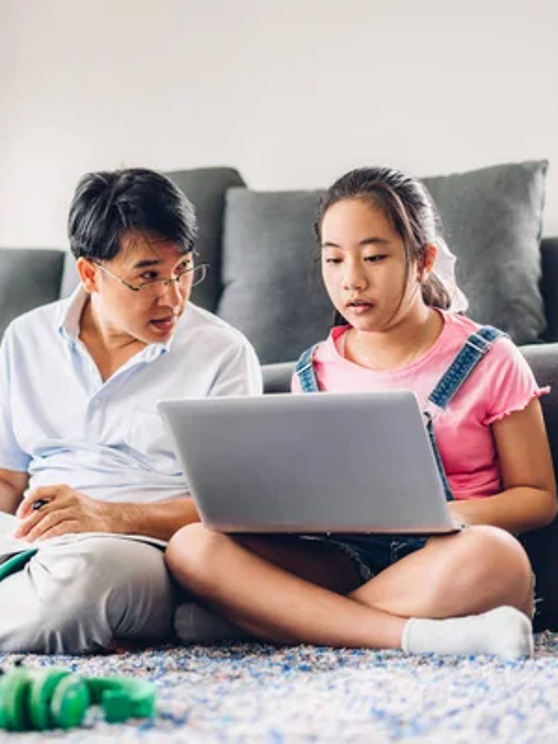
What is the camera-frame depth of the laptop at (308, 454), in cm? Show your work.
Opposite edges: (182, 467), (438, 464)
Actual size across the line of sight: about 30.9 cm
Size in the image = sqrt((438 - 182)^2 + (467 - 464)^2) = 256 px
Focal length: about 1270 px
Distance = focal length * actual size / size in the image = 1270 * 30.9 / 256 = 153.3 cm
